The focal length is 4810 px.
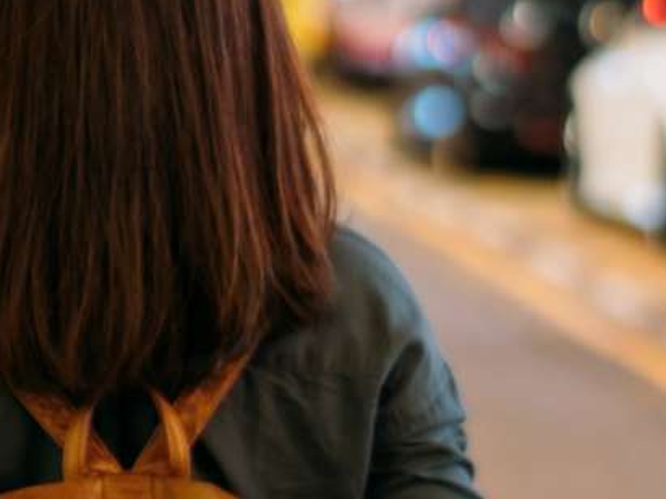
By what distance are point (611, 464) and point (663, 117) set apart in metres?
8.30

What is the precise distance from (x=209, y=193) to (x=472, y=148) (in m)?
22.9

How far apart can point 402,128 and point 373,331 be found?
1005 inches

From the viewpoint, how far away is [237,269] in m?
3.51

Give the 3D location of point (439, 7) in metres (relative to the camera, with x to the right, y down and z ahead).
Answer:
(0.62, -1.41, 28.06)

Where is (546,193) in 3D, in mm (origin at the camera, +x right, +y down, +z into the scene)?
(1117, -293, 25232)

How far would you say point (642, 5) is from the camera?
2315 cm

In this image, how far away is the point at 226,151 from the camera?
3.53 meters

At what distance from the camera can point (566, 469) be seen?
1216cm

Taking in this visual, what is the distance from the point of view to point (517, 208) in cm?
2388

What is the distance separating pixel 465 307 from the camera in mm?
17580

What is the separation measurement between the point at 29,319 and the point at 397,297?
1.06ft

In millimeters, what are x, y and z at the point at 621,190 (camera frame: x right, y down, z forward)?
(1278, -263, 21422)

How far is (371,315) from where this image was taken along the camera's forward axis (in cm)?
364

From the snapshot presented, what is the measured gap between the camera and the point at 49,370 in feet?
11.6

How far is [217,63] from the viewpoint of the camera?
11.6 feet
